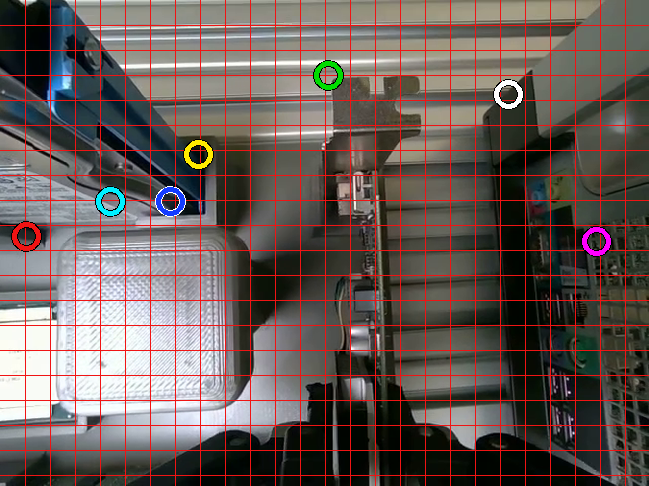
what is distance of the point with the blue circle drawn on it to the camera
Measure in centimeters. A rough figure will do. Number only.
15
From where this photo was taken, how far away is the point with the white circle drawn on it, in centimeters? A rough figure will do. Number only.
18
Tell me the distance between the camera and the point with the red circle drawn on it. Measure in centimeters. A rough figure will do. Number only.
18
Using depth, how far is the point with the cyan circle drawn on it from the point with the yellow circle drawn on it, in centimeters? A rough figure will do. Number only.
4
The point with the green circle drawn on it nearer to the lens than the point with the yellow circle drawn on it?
No
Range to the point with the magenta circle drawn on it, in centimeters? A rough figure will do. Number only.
15
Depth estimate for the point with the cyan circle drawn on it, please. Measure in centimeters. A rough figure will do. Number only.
14
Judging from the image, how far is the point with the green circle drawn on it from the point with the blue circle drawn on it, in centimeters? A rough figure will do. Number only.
12
